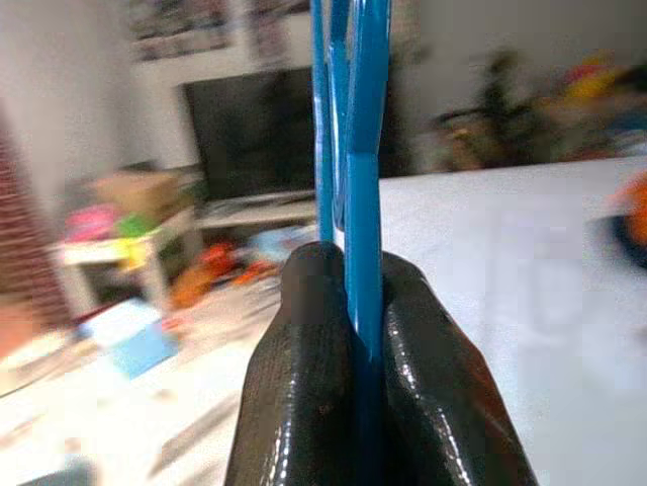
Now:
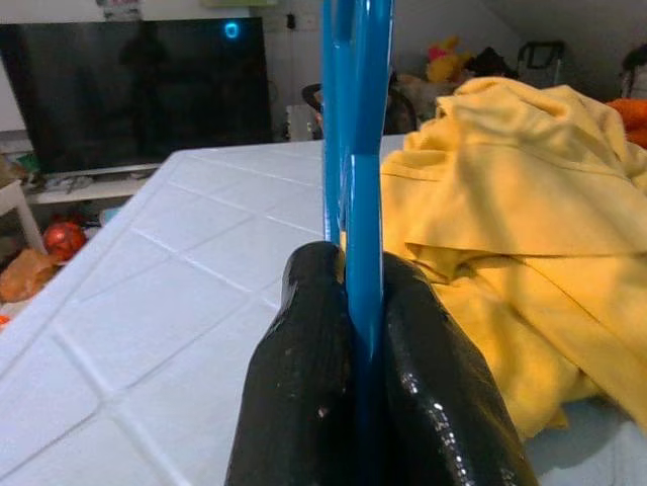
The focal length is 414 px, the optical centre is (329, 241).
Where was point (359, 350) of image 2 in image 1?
on the gripper
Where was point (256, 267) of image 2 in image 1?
[475, 286]
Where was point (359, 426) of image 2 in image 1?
on the gripper
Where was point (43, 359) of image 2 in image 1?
hidden
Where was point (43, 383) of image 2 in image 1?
hidden
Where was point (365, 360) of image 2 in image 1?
on the gripper
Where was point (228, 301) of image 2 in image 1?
[465, 311]
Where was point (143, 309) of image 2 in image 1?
hidden
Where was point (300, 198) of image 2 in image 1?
[486, 228]
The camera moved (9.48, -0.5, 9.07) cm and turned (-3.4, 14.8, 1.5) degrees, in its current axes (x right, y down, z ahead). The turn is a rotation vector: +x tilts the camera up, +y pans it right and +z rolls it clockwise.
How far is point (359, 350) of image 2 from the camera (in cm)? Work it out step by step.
In image 1: it moves with the camera, so can't triangulate
Depth ≈ 6.8 cm
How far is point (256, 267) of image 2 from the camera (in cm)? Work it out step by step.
In image 1: (475, 286)
Lens distortion: small
Corrected for the turn = (475, 286) rotated by (3.4, -14.8, -1.5) degrees = (363, 257)
Shift in x = 363 - 256 = 107 px
Pixels from centre = 363 - 329 = 34 px
Depth = (focal length · move right - pixels from centre · move ahead) / shift = (414 · 9.48 - 34 · 9.07) / 107 = (3924.72 - 308.38) / 107 = 3616.34 / 107 = 33.8 cm
